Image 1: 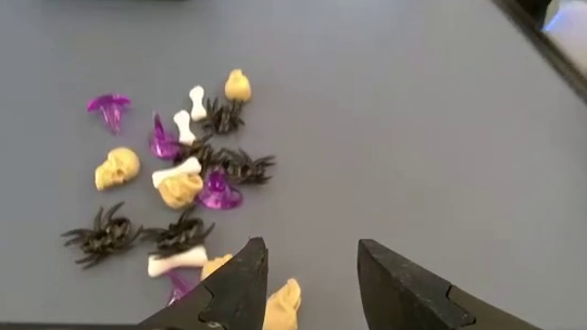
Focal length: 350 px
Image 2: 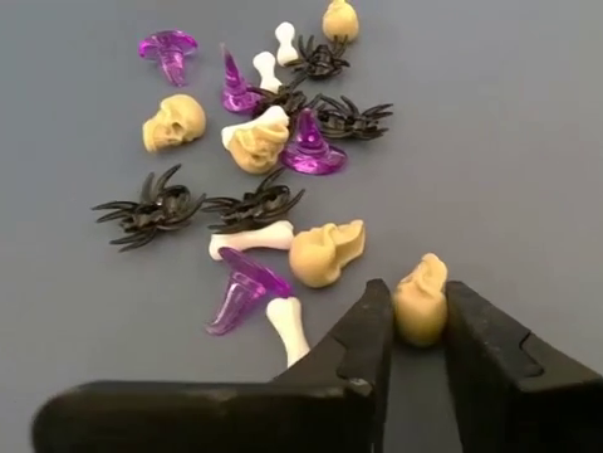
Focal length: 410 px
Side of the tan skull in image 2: left.
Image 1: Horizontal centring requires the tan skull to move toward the right.
